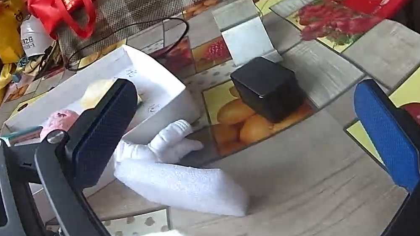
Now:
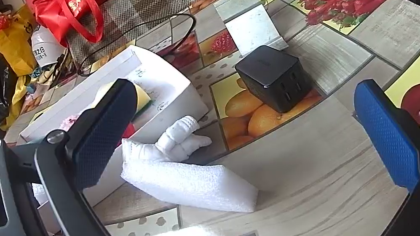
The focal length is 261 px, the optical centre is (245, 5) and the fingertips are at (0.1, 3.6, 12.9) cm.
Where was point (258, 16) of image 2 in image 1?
[254, 27]
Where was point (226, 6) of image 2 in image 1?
[224, 15]
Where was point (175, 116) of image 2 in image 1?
[169, 119]
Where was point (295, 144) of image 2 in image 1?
[286, 153]
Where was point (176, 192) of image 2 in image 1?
[170, 193]
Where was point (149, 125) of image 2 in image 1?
[142, 126]
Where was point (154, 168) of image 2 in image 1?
[148, 169]
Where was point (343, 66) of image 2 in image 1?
[335, 82]
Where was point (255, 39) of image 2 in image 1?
[249, 49]
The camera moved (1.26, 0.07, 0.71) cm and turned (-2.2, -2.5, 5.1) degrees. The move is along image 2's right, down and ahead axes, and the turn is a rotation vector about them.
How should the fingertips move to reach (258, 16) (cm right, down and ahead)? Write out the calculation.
In image 1: (254, 27)
Lens distortion: small
Without the rotation = (254, 27) rotated by (2.2, 2.5, -5.1) degrees = (267, 16)
Shift in x = 267 - 258 = 9 px, too small to triangulate
Estimated depth ≈ 33.7 cm
Right of the camera = (x - centre x) * depth / focal length = (258 - 245) * 33.7 / 261 = 1.7 cm
Down from the camera = (y - centre y) * depth / focal length = (16 - 5) * 33.7 / 261 = 1.4 cm
Offset = (right, down, depth) - fingertips = (1.7, 1.4, 33.7) - (0.1, 3.6, 12.9) = (1.6, -2.2, 20.8) cm
Between the fingers? no
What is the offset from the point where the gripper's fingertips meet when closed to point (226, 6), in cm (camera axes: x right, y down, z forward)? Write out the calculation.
In image 1: (224, 15)
Lens distortion: small
Without the rotation = (224, 15) rotated by (2.2, 2.5, -5.1) degrees = (236, 6)
Shift in x = 236 - 226 = 10 px
Pixels from centre = 236 - 245 = -9 px
Depth = (focal length * move right - pixels from centre * move ahead) / shift = (261 * 1.26 - (-9) * 0.71) / 10 = (328.86 - (-6.39)) / 10 = 335.25 / 10 = 33.5 cm
Right of the camera = (x - centre x) * depth / focal length = (226 - 245) * 33.5 / 261 = -2.4 cm
Down from the camera = (y - centre y) * depth / focal length = (6 - 5) * 33.5 / 261 = 0.1 cm
Offset = (right, down, depth) - fingertips = (-2.4, 0.1, 33.5) - (0.1, 3.6, 12.9) = (-2.5, -3.5, 20.6) cm
Between the fingers? no
